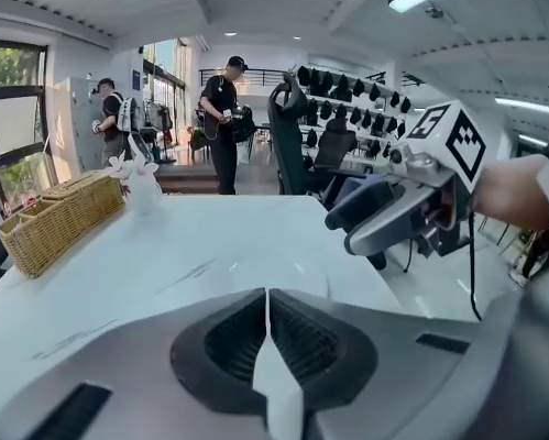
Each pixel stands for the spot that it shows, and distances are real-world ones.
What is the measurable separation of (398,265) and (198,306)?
171.1 cm

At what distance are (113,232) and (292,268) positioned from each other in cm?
36.4

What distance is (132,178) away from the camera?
26.1 centimetres

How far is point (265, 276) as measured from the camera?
0.23m

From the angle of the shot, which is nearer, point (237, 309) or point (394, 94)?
point (237, 309)

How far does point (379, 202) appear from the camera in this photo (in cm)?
20.7

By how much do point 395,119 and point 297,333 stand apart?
308.1 cm

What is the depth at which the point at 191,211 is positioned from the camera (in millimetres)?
368

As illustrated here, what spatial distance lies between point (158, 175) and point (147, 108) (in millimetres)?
2055

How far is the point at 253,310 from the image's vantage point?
86mm

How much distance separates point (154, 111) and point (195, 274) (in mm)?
4575

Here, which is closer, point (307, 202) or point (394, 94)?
point (307, 202)

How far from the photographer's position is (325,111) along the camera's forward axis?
6.250 ft

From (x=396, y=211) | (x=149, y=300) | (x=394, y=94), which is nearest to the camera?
(x=396, y=211)

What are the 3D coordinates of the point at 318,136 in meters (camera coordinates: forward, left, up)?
(2.121, -0.631, 1.156)

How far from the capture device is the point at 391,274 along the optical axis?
3.984ft

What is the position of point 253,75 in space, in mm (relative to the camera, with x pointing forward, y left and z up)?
(4863, 725, 5428)

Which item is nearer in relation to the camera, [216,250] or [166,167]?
[216,250]

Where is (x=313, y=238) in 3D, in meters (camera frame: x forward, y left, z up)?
(0.316, -0.074, -0.035)

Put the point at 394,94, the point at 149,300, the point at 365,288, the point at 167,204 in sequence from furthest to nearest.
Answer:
the point at 394,94
the point at 167,204
the point at 365,288
the point at 149,300

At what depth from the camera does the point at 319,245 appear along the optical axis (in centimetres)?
29.6

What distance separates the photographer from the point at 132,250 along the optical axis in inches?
9.20

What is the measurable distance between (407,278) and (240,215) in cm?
151.2
